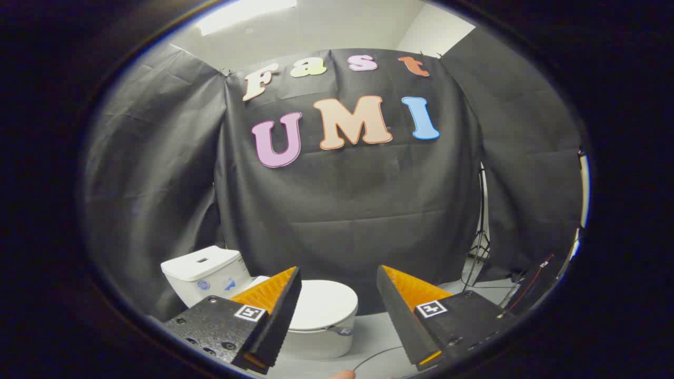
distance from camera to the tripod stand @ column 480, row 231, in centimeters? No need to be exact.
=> 83cm
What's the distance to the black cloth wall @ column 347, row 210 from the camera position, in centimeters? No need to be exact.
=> 80cm
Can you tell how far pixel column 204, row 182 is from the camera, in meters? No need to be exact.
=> 0.70m
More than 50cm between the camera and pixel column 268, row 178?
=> yes
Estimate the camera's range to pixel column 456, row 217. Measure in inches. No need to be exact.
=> 30in
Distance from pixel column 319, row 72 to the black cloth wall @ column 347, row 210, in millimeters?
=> 1053mm
